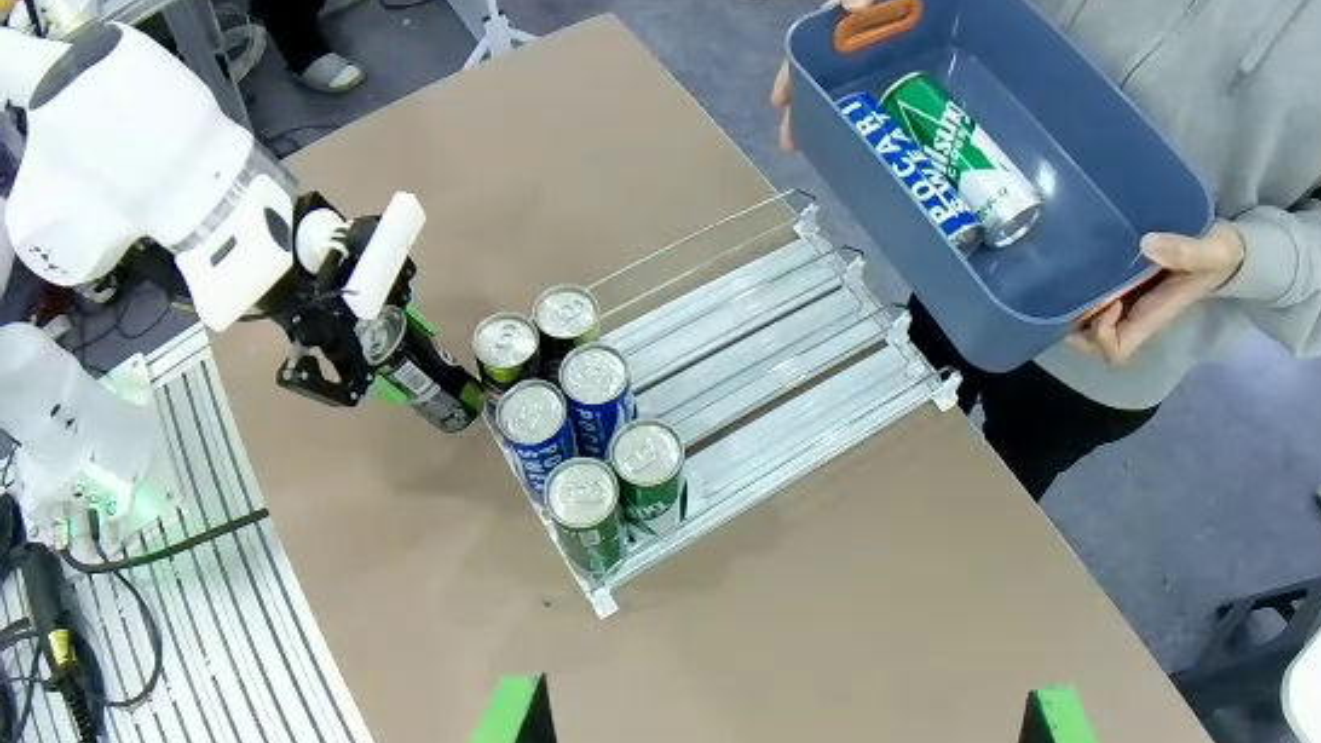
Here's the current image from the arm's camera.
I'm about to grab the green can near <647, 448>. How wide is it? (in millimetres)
46 millimetres wide.

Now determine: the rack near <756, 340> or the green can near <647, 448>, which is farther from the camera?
The rack is more distant.

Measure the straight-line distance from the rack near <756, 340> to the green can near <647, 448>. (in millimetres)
About 235 millimetres, straight-line.

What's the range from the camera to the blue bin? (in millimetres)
Approximately 595 millimetres.

